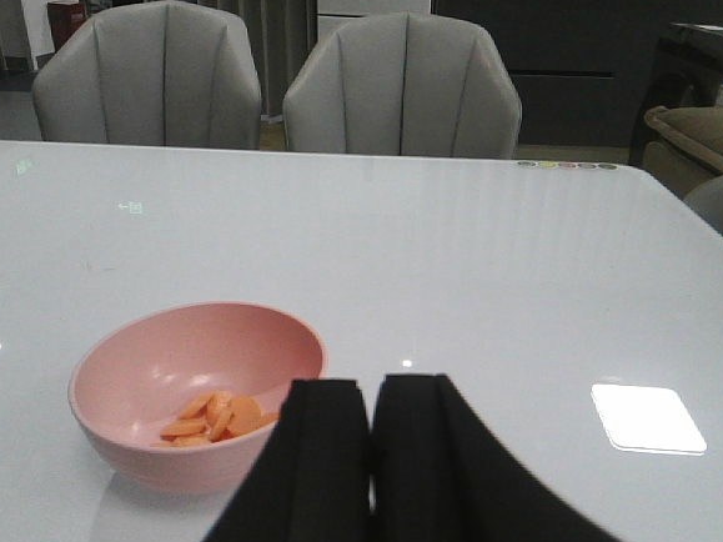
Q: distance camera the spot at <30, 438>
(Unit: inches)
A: Around 14.3 inches.
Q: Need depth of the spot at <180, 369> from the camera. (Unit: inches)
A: Around 15.3 inches.
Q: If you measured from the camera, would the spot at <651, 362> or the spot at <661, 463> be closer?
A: The spot at <661, 463>.
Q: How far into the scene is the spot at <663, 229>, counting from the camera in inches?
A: Around 27.4 inches.
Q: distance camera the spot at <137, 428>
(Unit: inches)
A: Around 14.2 inches.
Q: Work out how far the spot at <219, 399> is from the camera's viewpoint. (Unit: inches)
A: Around 14.9 inches.
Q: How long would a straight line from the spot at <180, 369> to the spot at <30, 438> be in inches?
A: Around 3.6 inches.
